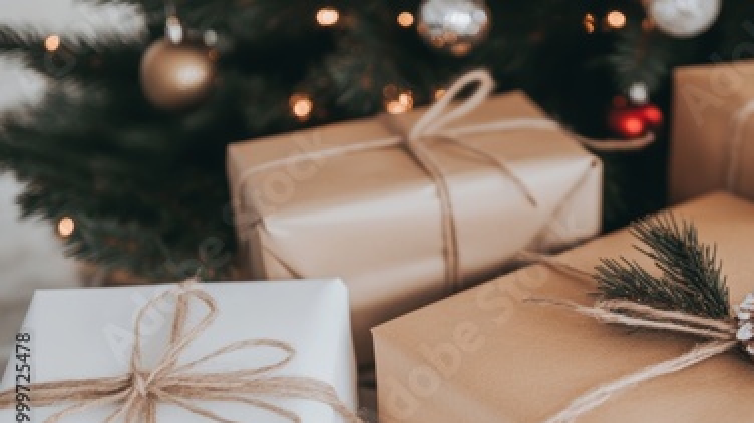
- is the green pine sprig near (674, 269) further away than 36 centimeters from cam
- yes
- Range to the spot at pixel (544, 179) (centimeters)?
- 80 centimeters
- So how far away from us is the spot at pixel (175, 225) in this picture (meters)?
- 0.86 meters
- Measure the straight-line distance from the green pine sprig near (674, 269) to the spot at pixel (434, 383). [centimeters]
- 12 centimeters
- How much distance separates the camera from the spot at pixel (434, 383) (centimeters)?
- 71 centimeters
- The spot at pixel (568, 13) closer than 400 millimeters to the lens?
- no
